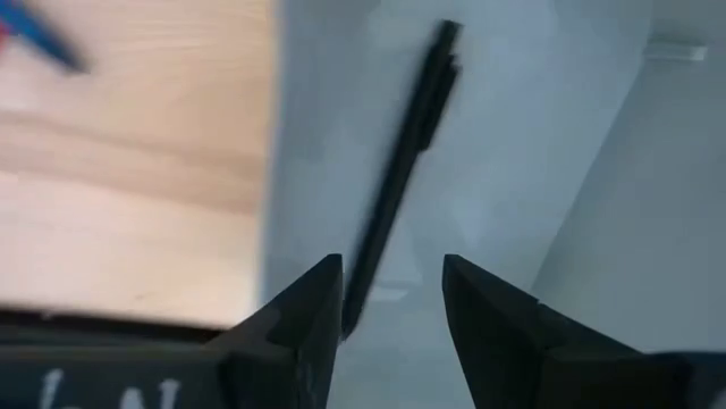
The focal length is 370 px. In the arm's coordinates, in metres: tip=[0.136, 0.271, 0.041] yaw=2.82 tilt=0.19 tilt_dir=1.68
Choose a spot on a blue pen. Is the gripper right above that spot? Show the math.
Blue pen: at (24, 24)
Going straight down, the gripper lands at: (379, 186)
Gap right in the image ≈ -0.112 m
Gap up in the image ≈ 0.062 m
Image right, in the arm's axes = (cos(yaw), sin(yaw)) = (cos(2.82), sin(2.82)) = (-0.949, 0.316)
Image up, in the arm's axes = (-sin(yaw), cos(yaw)) = (-0.316, -0.949)
Move = gap right × image right + gap up × image up = -0.112 × (-0.949, 0.316) + 0.062 × (-0.316, -0.949) = (0.087, -0.094) m
New position = tip + move = (0.136, 0.271) + (0.087, -0.094) = (0.223, 0.177) m
Distance to move = √(0.087² + (-0.094)²) = 0.128 m
Lined up (within 0.02 m)? 0.128 ≥ 0.02, so no
